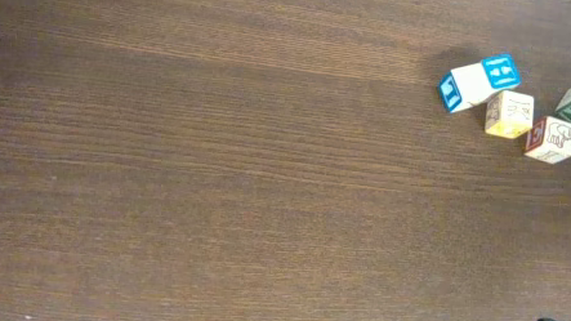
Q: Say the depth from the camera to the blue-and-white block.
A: 37.1 cm
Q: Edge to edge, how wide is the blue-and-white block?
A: 3.4 cm
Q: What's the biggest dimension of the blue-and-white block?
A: 7.1 cm
